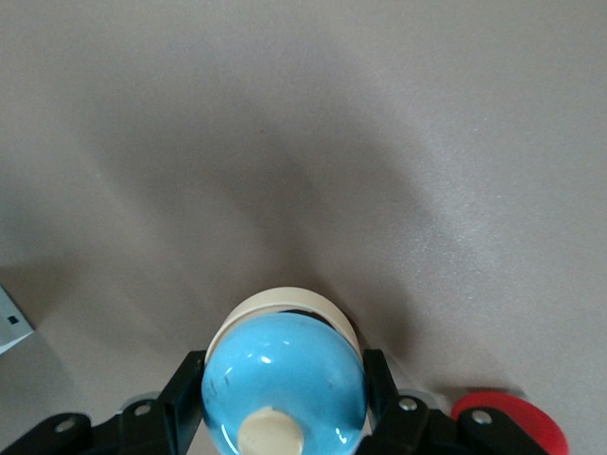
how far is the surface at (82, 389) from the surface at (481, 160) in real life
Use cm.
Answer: 19.5
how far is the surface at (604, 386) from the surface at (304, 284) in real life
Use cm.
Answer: 12.4
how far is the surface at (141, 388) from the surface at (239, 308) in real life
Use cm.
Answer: 6.6
